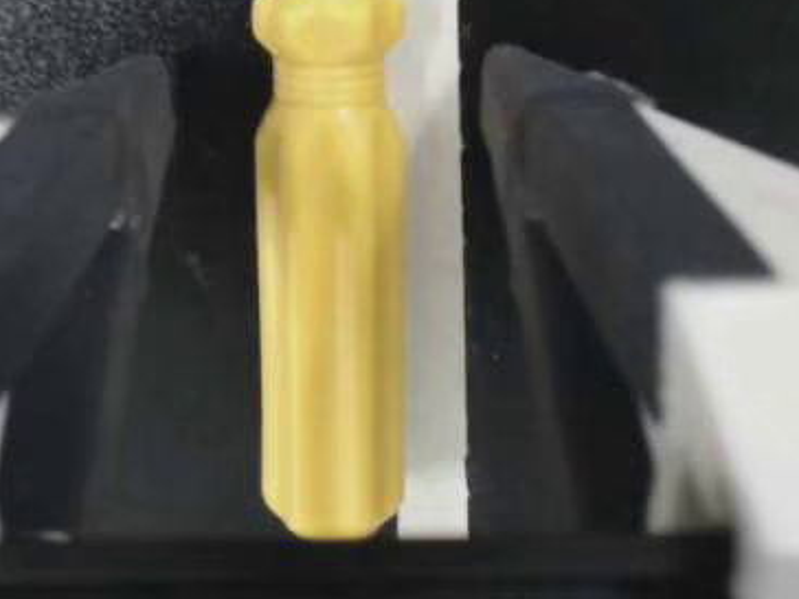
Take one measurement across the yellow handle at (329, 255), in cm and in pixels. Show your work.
True size ≈ 1.6 cm
Edges: (259, 256), (402, 254)
Apparent size = √((402 - 259)² + (256 - 254)²) = 143 px
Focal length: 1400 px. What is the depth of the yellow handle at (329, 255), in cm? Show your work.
Distance = focal length × true size / apparent size = 1400 × 1.6 / 143 = 15.7 cm
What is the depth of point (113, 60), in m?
0.169
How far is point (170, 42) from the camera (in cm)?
16.9
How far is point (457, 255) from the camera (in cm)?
17.0
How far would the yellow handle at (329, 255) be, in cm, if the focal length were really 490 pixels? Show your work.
Distance = focal length × true size / apparent size = 490 × 1.6 / 143 = 5.5 cm
